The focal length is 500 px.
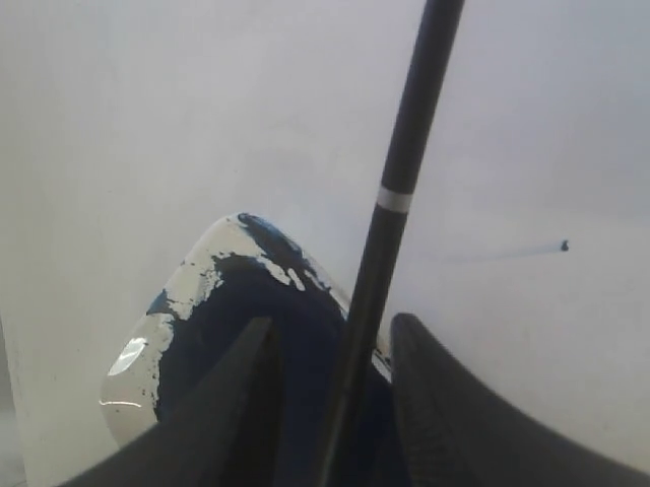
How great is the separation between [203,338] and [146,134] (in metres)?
0.12

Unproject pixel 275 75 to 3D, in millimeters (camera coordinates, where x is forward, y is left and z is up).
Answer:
(203, 20, 60)

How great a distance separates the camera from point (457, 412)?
0.256 feet

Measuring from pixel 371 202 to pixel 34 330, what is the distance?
0.43 meters

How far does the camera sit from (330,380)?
0.21m

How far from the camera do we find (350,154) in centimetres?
18.5

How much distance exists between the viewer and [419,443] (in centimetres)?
9.5

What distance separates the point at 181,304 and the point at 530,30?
0.668ft

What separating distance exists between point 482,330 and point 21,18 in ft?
1.27

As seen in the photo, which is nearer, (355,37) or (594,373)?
(594,373)

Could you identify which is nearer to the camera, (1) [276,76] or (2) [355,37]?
(2) [355,37]

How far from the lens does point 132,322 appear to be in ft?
1.09

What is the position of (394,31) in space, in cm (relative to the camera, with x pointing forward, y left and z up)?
(16.4, -2.3, 6.2)

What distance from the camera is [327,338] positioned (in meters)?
0.20

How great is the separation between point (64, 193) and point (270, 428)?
321 mm

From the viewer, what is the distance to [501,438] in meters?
0.07

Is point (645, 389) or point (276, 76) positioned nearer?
point (645, 389)

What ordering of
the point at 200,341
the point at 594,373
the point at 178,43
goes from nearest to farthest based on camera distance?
the point at 594,373 → the point at 178,43 → the point at 200,341

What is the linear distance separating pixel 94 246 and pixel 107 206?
0.04m

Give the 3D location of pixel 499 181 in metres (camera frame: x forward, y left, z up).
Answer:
(0.149, -0.052, 0.012)

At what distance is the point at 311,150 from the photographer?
198 mm

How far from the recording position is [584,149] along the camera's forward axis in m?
0.13

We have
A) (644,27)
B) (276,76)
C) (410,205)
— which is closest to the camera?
(644,27)
